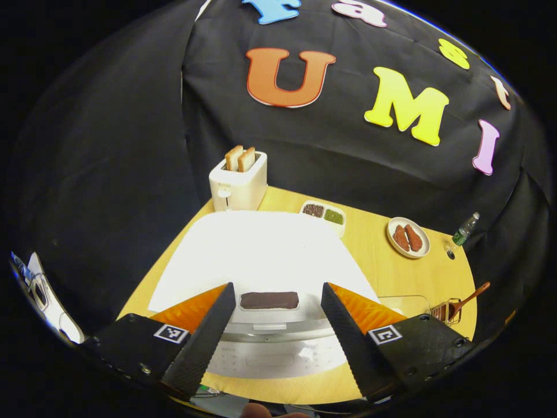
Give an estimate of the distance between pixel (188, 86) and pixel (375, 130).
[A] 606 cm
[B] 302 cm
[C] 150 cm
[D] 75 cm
D
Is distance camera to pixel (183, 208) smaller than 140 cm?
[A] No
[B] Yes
B
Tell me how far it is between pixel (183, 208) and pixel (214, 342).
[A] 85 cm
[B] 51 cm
A
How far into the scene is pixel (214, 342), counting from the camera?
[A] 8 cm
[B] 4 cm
A
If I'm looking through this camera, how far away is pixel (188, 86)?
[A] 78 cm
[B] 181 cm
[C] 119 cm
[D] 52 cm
D
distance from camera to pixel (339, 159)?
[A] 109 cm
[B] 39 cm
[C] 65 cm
C
